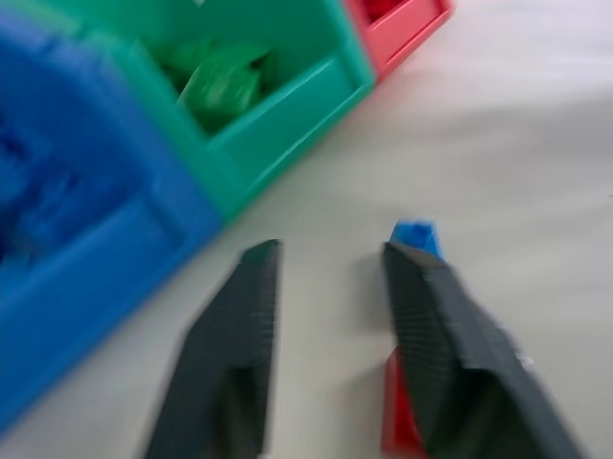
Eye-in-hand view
[INFO] the spot at pixel (415, 399) depth estimate (metres): 0.073
[INFO] closer: the spot at pixel (116, 253) or the spot at pixel (315, 89): spot at pixel (116, 253)
[INFO] farther from camera (the spot at pixel (262, 426) vs the spot at pixel (93, 347)): spot at pixel (93, 347)
[INFO] the spot at pixel (93, 347) → the spot at pixel (33, 360) length (metres): 0.015
[INFO] sensor-to-spot at pixel (33, 360) distance (metres): 0.104
[INFO] the spot at pixel (44, 365) distance from viewpoint (metres): 0.105
[INFO] direct distance the spot at pixel (262, 426)–the spot at pixel (415, 399) (metres): 0.030
